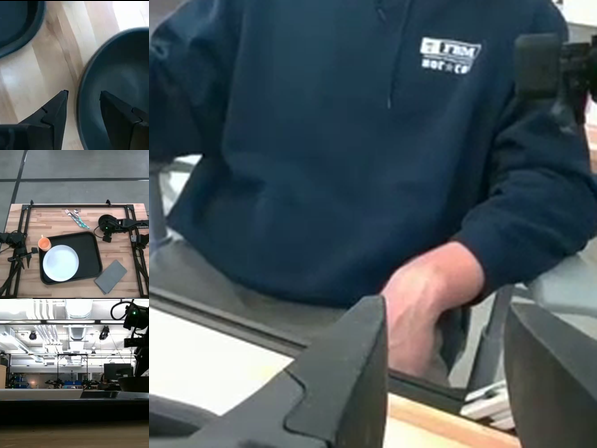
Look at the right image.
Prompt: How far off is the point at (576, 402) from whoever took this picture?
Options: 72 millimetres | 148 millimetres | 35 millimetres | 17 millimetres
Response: 72 millimetres

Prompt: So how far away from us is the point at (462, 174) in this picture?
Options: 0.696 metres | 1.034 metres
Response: 0.696 metres

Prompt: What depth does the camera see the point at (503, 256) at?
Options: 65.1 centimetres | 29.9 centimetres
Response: 65.1 centimetres

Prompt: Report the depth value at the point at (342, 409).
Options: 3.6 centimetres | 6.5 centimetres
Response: 6.5 centimetres

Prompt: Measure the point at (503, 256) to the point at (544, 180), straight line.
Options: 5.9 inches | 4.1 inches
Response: 4.1 inches

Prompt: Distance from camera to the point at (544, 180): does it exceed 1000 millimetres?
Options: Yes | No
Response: No

